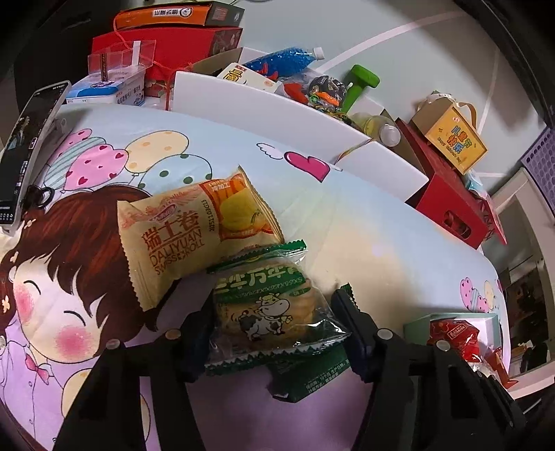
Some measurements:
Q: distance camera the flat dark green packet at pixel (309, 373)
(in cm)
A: Around 9.7 cm
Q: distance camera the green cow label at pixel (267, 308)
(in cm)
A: Around 9.6 cm
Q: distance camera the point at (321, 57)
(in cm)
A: Around 31.7 cm
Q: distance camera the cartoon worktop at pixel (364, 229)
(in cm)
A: Around 19.9 cm
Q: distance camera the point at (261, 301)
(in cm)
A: Around 9.9 cm
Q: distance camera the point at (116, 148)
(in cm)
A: Around 14.4 cm
